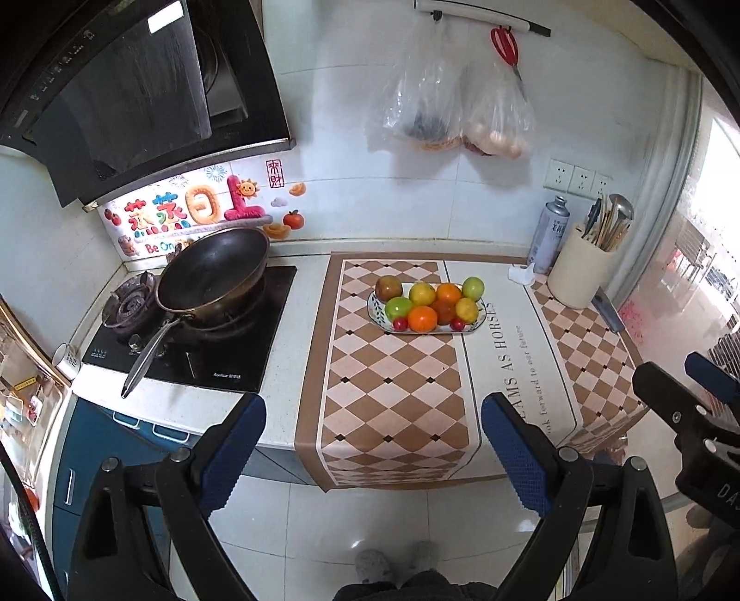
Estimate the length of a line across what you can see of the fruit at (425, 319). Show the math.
Real size ~ 6.2 cm
Edge pixels: (407, 319), (437, 319)
Apparent size = 437 - 407 = 30 px
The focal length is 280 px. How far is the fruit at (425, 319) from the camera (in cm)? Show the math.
Distance = focal length * real size / apparent size = 280 * 6.2 / 30 = 57.9 cm
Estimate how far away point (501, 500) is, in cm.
95.4
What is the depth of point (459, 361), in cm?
56.6
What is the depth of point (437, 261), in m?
0.79
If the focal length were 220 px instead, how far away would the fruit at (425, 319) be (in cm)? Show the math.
Distance = focal length * real size / apparent size = 220 * 6.2 / 30 = 45.5 cm
